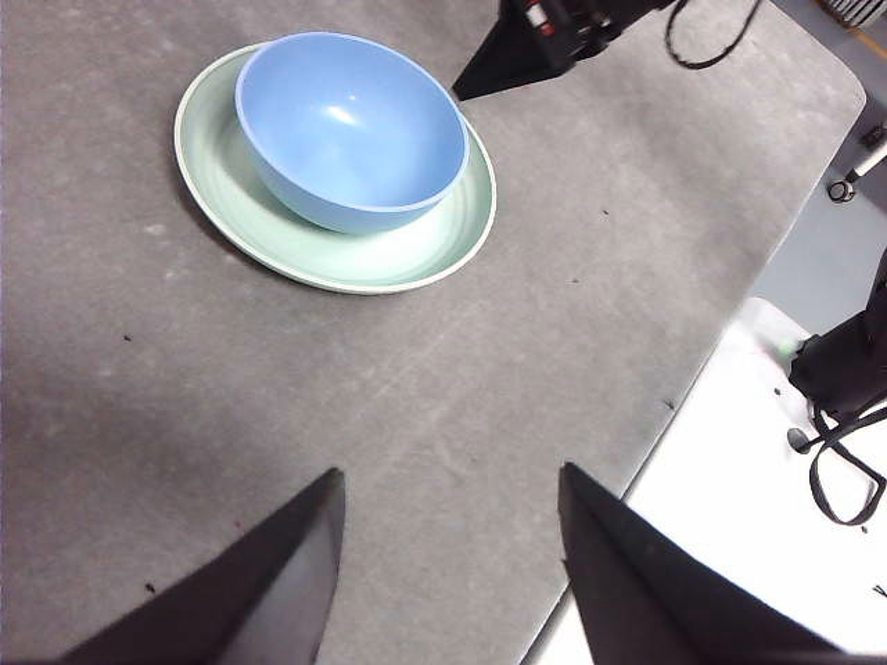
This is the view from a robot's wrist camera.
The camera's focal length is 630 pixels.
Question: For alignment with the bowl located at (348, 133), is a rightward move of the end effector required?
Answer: nope

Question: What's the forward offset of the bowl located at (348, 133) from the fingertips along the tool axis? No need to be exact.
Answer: The gripper's remaining advance to be level with the bowl located at (348, 133) is 34 centimeters.

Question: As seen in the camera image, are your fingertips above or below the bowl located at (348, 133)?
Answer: The fingertips appear below the bowl located at (348, 133) in the camera image.

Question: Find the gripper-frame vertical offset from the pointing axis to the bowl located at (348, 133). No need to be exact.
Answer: The TCP, moving up or down in gripper coordinates to center on the bowl located at (348, 133), needs to go 5 centimeters up.

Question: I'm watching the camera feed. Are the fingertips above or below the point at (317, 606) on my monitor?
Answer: In the picture, the fingertips are above the point at (317, 606).

